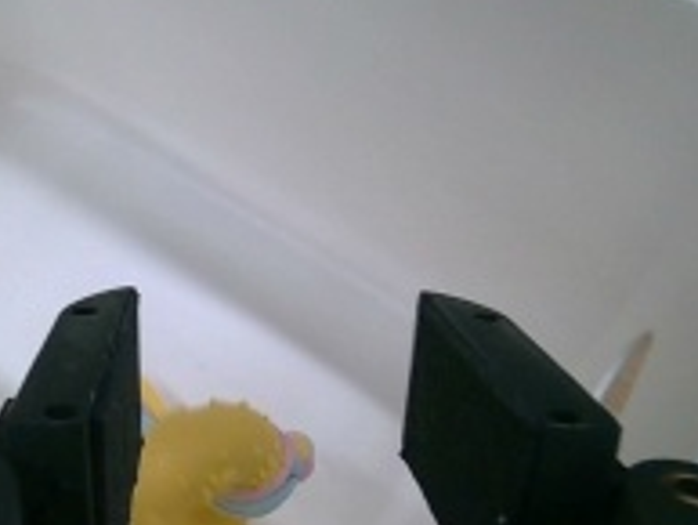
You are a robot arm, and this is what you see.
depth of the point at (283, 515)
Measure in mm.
That's 255 millimeters.
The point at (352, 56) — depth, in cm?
The camera is 24.0 centimeters from the point at (352, 56).
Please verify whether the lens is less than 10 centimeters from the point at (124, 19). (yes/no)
No
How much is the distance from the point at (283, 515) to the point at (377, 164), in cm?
Just about 11.9 centimeters.
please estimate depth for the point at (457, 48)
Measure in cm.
The depth is 22.2 centimeters.
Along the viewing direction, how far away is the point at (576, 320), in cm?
Its depth is about 25.2 centimeters.
